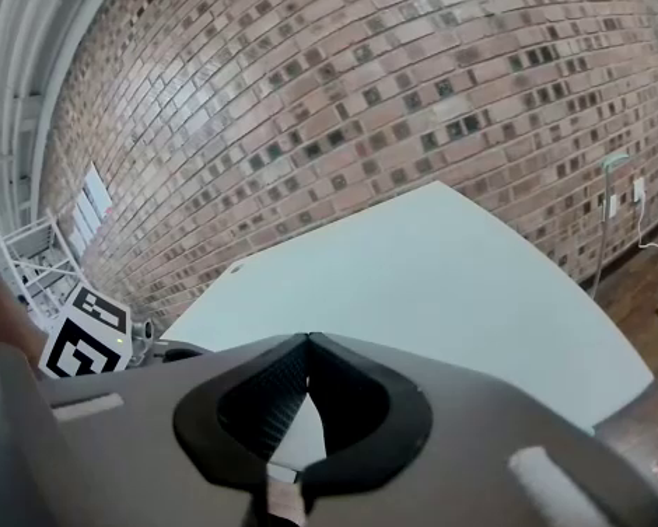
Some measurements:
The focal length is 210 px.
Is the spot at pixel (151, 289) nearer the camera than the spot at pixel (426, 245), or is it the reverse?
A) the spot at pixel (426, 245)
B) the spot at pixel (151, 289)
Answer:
A) the spot at pixel (426, 245)
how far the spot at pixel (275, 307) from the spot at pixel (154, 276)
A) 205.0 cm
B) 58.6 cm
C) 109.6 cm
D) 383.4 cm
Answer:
C) 109.6 cm
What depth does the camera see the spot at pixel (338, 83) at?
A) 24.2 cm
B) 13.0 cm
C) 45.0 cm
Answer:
C) 45.0 cm
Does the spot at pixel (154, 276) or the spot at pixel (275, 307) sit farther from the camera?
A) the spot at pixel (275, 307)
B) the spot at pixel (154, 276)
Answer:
B) the spot at pixel (154, 276)
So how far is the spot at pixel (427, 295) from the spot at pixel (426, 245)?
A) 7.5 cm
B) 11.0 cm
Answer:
B) 11.0 cm
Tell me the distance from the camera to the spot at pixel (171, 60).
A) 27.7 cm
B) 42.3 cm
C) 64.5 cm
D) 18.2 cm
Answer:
B) 42.3 cm
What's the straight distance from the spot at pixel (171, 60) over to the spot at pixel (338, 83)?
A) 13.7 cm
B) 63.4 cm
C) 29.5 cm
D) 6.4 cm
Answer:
B) 63.4 cm
